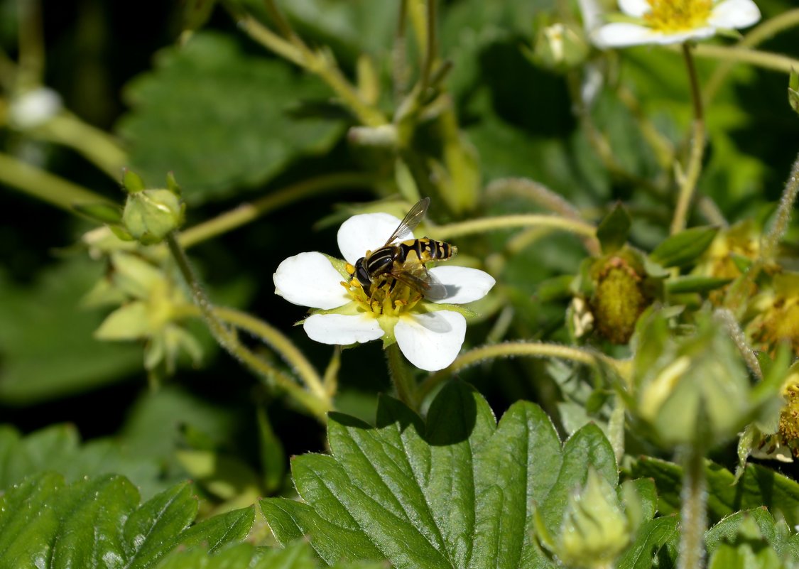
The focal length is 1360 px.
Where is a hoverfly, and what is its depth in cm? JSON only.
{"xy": [403, 260], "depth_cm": 15.2}
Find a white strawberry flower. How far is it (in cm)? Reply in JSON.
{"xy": [385, 317], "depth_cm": 15.0}
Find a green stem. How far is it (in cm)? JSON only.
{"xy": [518, 351], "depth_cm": 15.1}
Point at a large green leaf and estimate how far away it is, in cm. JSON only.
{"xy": [219, 118], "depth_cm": 22.5}
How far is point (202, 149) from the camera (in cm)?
21.9
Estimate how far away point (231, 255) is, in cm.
23.2
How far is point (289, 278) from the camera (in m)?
0.15
